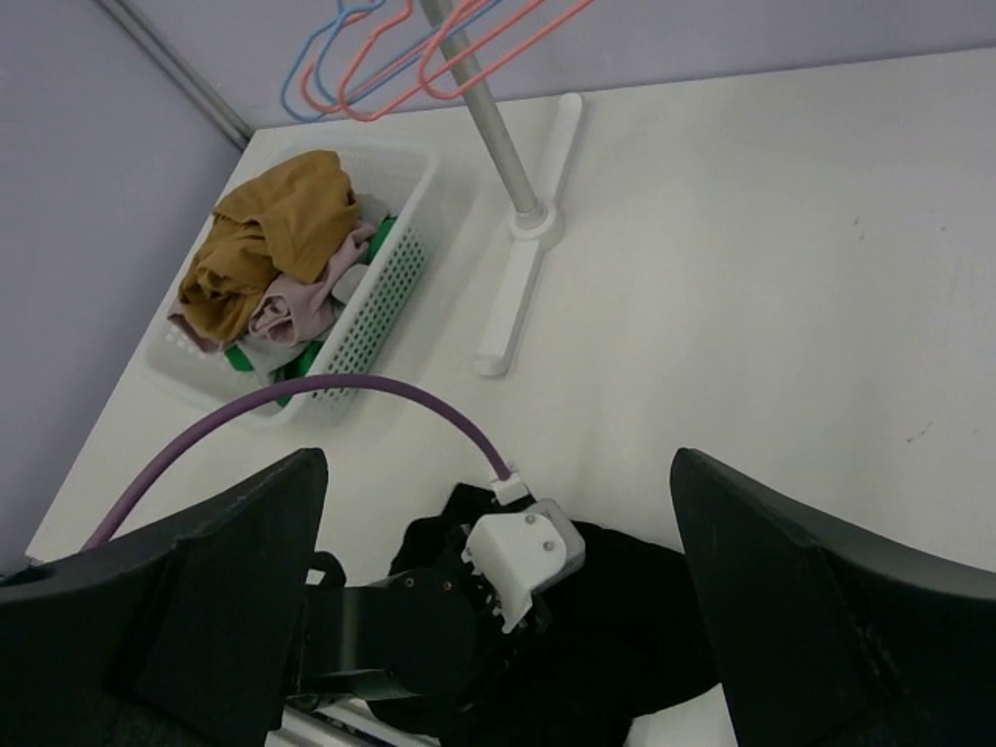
Query: How big is the mustard garment at pixel [285, 221] along its longest side in millimetres?
Result: roughly 219 mm
Query: Farther one, the perforated basket at pixel [392, 170] or the mustard garment at pixel [285, 221]?
Result: the perforated basket
Query: What's the range from the camera to the grey rack pole at pixel [478, 97] in millimetres?
Result: roughly 509 mm
